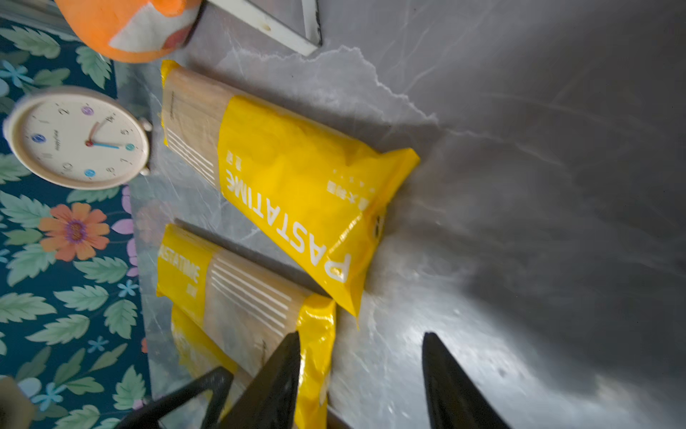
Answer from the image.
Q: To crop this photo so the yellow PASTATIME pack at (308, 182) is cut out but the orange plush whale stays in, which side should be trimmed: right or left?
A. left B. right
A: B
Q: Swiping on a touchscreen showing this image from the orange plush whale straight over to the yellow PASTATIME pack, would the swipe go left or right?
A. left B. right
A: B
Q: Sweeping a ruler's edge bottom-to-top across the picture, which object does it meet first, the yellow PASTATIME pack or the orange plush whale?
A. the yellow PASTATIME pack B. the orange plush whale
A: A
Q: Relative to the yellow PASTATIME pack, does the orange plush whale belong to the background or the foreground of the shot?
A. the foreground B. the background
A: B
